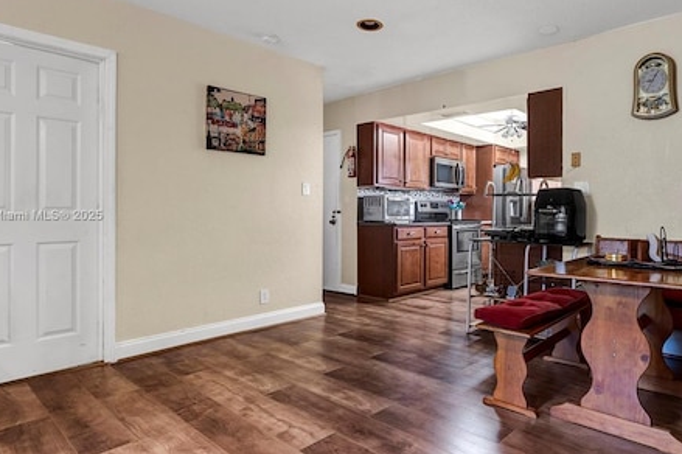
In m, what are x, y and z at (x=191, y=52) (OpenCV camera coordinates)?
(-1.12, -1.35, 3.64)

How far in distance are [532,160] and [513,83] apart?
2.50 feet

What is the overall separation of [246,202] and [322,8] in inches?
66.3

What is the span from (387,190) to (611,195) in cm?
280

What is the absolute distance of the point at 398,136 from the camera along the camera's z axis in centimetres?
546

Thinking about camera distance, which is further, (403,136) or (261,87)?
(403,136)

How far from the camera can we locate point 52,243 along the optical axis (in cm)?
314

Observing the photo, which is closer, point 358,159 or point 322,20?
point 322,20

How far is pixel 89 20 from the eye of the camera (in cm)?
317

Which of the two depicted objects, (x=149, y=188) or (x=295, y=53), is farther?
(x=295, y=53)

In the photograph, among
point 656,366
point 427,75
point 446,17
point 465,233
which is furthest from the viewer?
point 465,233

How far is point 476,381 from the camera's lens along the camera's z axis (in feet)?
8.70

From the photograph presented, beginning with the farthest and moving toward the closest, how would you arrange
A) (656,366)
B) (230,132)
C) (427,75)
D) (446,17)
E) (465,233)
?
(465,233)
(427,75)
(230,132)
(446,17)
(656,366)

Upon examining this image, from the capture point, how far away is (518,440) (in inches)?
77.0

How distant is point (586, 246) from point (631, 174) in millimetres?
655

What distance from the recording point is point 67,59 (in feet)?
10.3

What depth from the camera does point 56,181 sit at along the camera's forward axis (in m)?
3.14

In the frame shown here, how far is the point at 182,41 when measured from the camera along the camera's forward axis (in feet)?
11.8

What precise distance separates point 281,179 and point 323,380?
2.02 metres

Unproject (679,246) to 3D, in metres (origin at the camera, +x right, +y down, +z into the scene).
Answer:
(2.41, 0.14, 2.94)

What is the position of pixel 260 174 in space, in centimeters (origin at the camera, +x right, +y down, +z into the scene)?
(-68, -46, 408)

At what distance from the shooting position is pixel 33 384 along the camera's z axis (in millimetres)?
2959

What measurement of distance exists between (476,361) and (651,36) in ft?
9.02
